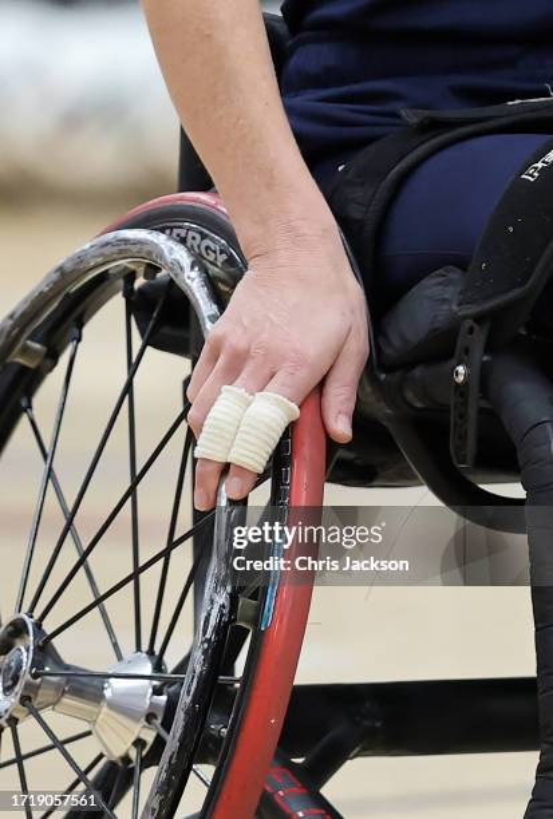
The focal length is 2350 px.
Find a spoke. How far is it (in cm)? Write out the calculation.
Pixel: (131, 466)
Opposite edges: (126, 281), (139, 651)
Size in the image = √((139 - 126)² + (651 - 281)²) = 370 px
Physical size ≈ 25.4 cm
Depth = focal length · physical size / size in the image = 2350 · 25.4 / 370 = 161.3 cm
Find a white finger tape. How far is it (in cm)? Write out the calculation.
Pixel: (261, 430)
Opposite edges: (241, 466), (281, 396)
Size in the image = √((281 - 241)² + (466 - 396)²) = 81 px
Physical size ≈ 4.4 cm
Depth = focal length · physical size / size in the image = 2350 · 4.4 / 81 = 127.7 cm
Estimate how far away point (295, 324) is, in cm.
131.4
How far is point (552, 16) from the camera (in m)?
1.381
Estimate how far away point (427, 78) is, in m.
1.406
